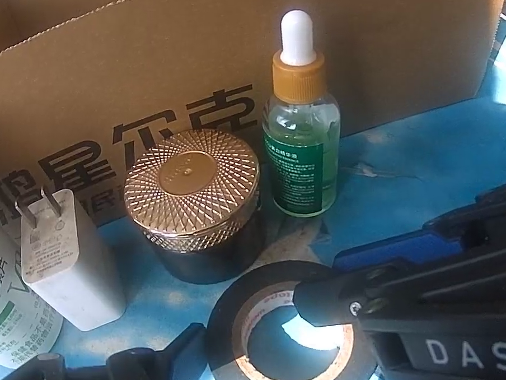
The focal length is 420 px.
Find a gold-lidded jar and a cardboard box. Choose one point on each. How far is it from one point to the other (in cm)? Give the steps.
Gold-lidded jar: pixel (191, 191), depth ≈ 15.9 cm
Cardboard box: pixel (137, 32), depth ≈ 13.8 cm
Gap in the image plane ≈ 6.3 cm
Depth gap = 15.9 − 13.8 = 2.1 cm
Distance = √(gap in the image plane² + depth gap²) = √(6.3² + 2.1²) = 6.6 cm
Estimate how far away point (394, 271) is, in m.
0.112
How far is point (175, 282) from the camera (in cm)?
18.8
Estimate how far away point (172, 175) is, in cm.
16.5
